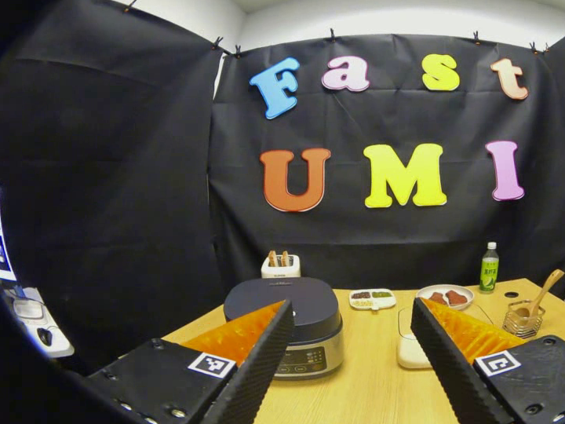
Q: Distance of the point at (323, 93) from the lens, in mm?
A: 1037 millimetres
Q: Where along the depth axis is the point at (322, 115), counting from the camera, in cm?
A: 104.5 centimetres
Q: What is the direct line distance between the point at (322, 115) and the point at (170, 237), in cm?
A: 91.1 centimetres
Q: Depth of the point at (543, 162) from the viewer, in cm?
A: 60.8 centimetres
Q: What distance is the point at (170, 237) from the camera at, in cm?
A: 101.2 centimetres
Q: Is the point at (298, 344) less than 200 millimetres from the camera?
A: no
